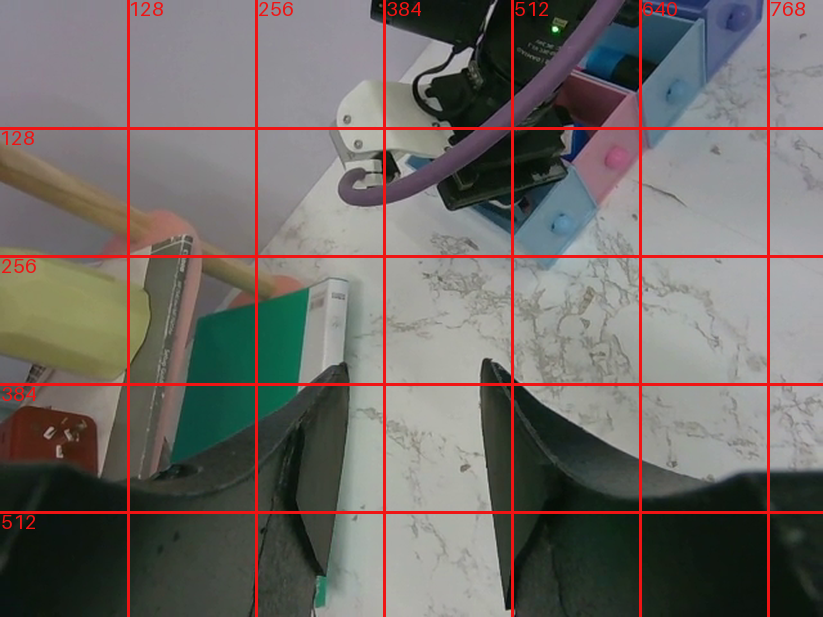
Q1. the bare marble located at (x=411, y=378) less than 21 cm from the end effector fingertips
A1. no

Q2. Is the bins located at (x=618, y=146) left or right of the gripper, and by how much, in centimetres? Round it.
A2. right 17 cm

